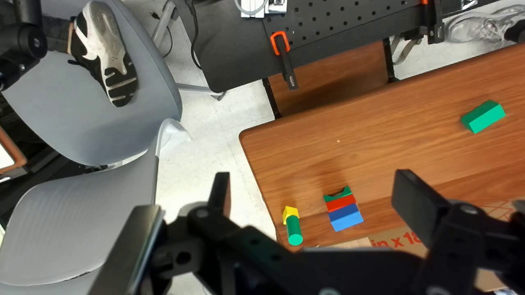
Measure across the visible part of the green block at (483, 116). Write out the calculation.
Actual span ≈ 4.2 cm
Edge pixels: (477, 107), (488, 125)
Apparent span = √((488 − 477)² + (125 − 107)²) = 21 px
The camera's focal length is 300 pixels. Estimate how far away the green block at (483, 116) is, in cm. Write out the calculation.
Depth = focal length × actual span / apparent span = 300 × 4.2 / 21 = 60.0 cm
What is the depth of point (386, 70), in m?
1.332
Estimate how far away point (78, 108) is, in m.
0.931
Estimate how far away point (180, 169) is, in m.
1.584
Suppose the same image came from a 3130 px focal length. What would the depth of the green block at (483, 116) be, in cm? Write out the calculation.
Depth = focal length × actual span / apparent span = 3130 × 4.2 / 21 = 626.0 cm
